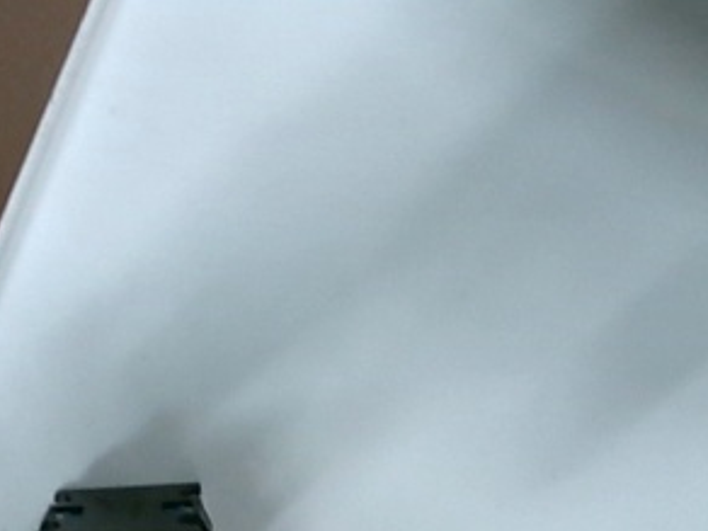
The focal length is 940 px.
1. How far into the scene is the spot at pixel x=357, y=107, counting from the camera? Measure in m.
Estimated at 0.27 metres.
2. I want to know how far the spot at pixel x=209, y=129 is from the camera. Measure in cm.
26 centimetres from the camera.
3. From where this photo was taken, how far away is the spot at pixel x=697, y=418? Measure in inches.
11 inches from the camera.
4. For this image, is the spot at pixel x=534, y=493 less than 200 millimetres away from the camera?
Nope.
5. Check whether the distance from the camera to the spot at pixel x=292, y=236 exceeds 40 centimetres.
Nope.
